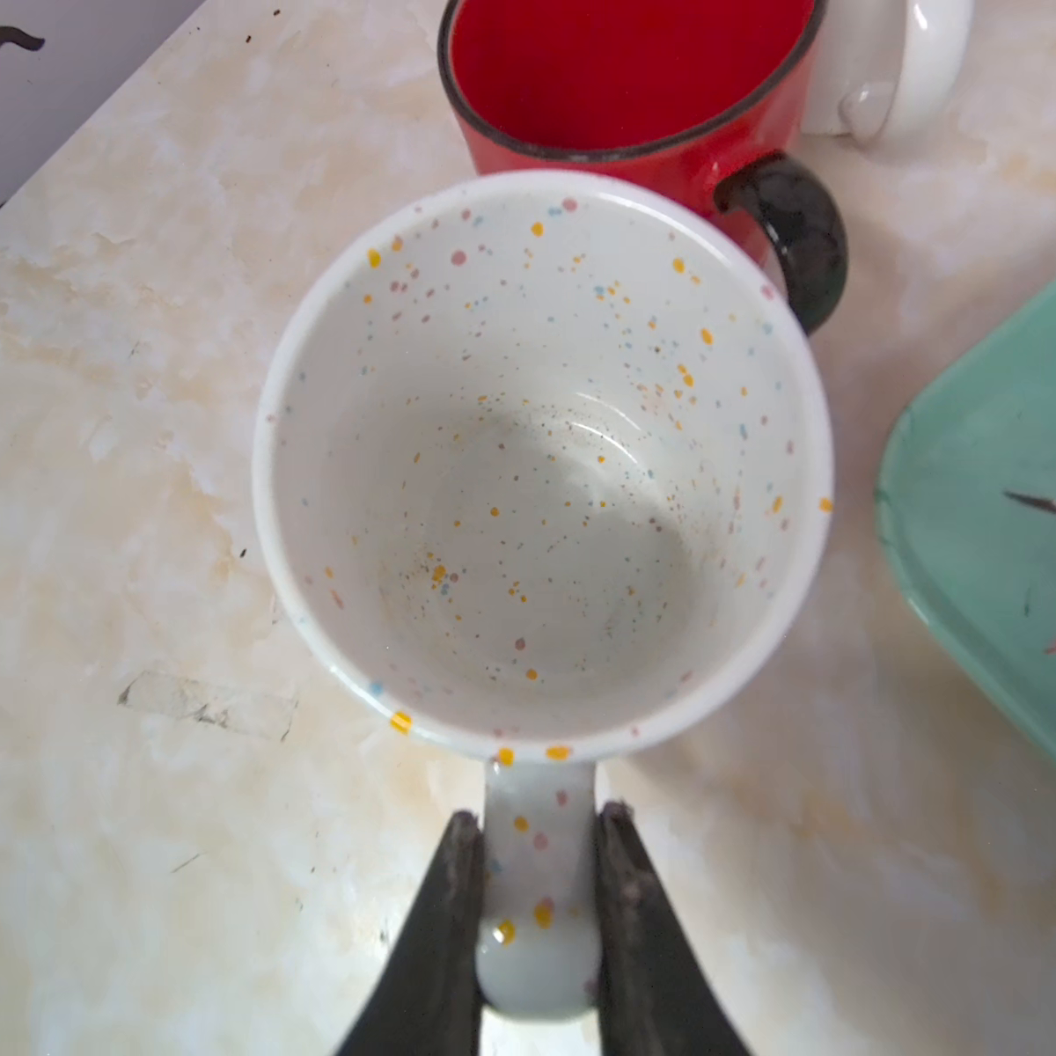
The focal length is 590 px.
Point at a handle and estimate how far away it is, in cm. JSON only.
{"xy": [770, 188], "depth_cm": 12.1}
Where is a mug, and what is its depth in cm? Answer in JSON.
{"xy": [653, 452], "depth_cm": 13.7}
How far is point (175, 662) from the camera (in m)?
0.21
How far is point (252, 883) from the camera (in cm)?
18.0
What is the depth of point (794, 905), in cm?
14.8
